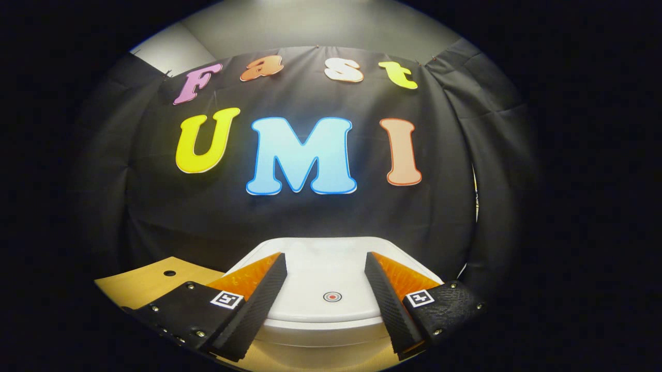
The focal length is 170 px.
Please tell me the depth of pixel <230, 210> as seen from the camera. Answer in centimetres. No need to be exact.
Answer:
That's 47 cm.
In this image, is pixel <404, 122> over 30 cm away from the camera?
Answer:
Yes
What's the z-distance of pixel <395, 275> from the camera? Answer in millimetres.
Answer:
Roughly 106 mm.
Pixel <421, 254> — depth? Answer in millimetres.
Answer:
That's 527 mm.
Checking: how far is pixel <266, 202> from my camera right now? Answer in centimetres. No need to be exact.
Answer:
Maybe 48 cm.
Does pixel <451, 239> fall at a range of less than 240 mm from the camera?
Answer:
No
